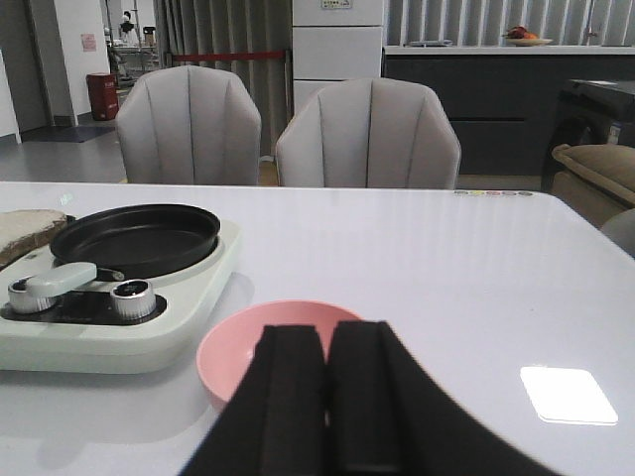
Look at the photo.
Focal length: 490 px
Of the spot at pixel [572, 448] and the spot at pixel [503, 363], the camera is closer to the spot at pixel [572, 448].
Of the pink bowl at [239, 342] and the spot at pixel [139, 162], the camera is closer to the pink bowl at [239, 342].
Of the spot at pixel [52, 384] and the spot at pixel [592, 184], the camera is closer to the spot at pixel [52, 384].
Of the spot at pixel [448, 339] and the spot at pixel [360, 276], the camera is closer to the spot at pixel [448, 339].
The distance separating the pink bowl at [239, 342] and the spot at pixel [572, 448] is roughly 249 mm.
